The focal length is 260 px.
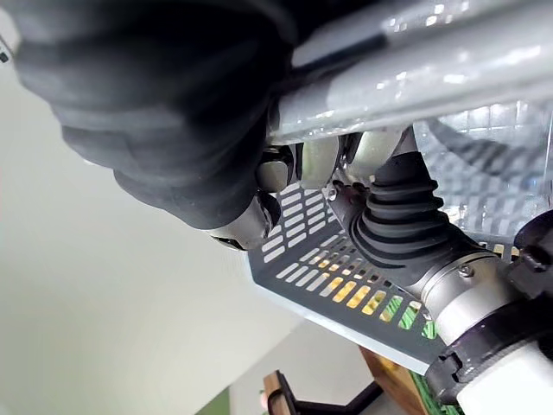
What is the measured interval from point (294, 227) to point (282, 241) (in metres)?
0.025

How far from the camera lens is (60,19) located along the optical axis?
0.114ft

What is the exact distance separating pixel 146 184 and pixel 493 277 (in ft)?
0.592

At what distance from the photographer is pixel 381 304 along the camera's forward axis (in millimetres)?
268

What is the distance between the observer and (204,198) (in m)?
0.069

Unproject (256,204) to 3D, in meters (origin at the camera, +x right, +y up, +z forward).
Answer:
(-0.005, 0.004, 0.094)

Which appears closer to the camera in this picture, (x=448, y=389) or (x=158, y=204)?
(x=158, y=204)

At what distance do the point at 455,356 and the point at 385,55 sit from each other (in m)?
0.158

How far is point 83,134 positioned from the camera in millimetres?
51

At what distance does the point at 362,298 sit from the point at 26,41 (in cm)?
30.0

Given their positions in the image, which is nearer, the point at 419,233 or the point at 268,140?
the point at 268,140

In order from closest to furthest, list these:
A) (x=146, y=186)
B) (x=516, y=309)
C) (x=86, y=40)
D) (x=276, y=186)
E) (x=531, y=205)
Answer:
1. (x=86, y=40)
2. (x=146, y=186)
3. (x=276, y=186)
4. (x=516, y=309)
5. (x=531, y=205)

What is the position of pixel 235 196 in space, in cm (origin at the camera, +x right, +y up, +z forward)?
(-1.0, 0.6, 7.5)

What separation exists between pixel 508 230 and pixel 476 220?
0.030 meters

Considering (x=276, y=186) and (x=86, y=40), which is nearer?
(x=86, y=40)

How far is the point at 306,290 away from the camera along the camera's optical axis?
1.007ft

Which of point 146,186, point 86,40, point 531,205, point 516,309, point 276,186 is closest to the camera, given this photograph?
point 86,40

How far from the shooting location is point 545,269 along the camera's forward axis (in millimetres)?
124

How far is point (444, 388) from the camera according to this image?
0.137m

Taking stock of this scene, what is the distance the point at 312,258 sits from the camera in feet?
1.142

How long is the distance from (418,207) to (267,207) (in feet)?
0.339

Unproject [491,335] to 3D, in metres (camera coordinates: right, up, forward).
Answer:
(0.112, -0.059, 0.130)

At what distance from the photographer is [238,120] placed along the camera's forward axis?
58 mm
